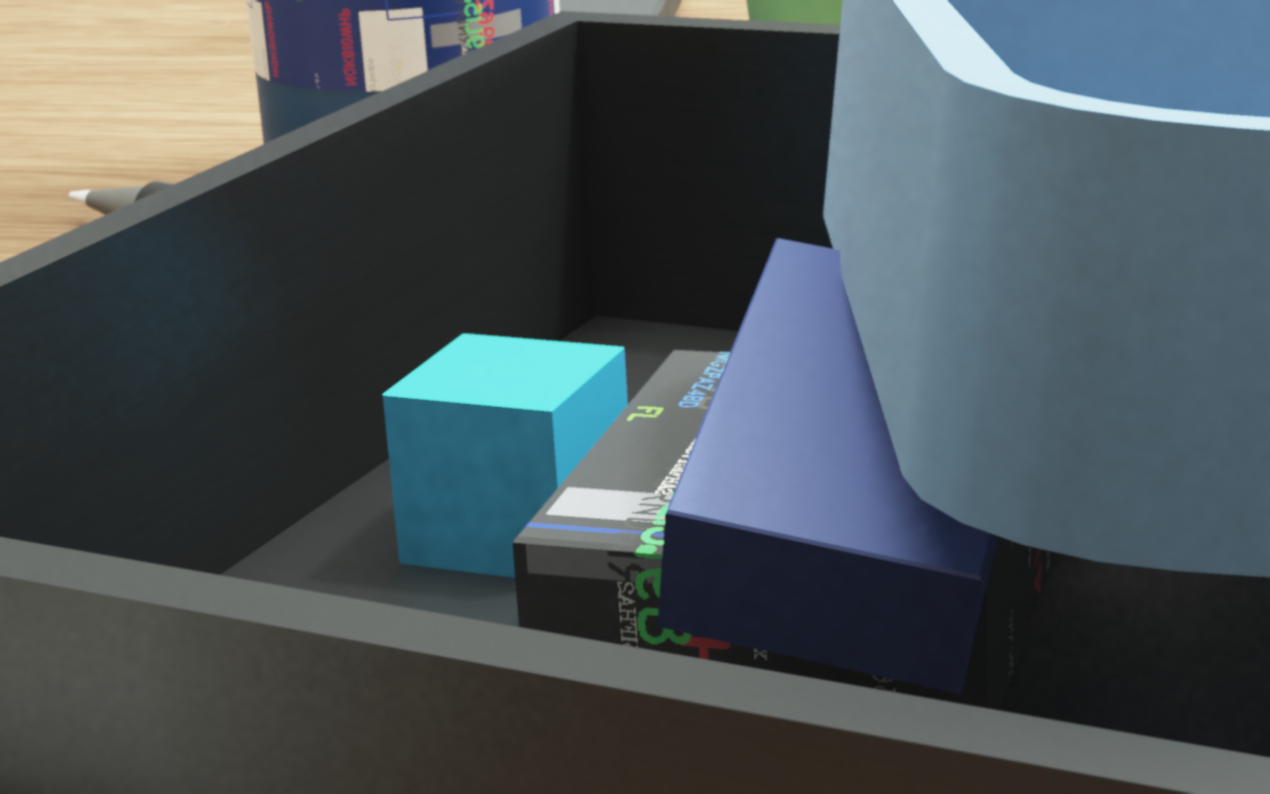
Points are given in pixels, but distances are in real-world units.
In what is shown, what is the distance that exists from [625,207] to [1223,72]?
168 millimetres

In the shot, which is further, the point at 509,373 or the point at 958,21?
the point at 509,373

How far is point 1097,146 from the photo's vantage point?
0.834ft

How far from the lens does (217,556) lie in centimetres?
45.4

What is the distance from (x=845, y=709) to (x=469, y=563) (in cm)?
21.3

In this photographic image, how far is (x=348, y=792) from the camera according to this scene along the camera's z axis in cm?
27.2

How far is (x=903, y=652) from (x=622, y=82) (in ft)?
0.80

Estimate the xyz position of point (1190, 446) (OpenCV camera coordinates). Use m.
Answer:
(0.059, 0.005, 0.259)

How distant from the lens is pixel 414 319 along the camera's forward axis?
0.51m

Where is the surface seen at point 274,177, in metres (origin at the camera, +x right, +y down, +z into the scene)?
(-0.068, -0.041, 0.457)

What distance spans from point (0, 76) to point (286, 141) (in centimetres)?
45.0

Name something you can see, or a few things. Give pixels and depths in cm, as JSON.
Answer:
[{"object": "block", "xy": [815, 503], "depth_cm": 34.4}]

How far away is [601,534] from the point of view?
39.0cm

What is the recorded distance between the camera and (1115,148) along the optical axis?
9.97 inches

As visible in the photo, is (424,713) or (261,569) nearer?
(424,713)

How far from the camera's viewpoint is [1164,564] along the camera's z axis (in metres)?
0.26

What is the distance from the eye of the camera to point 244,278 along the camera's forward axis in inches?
17.79

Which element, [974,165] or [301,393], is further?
[301,393]
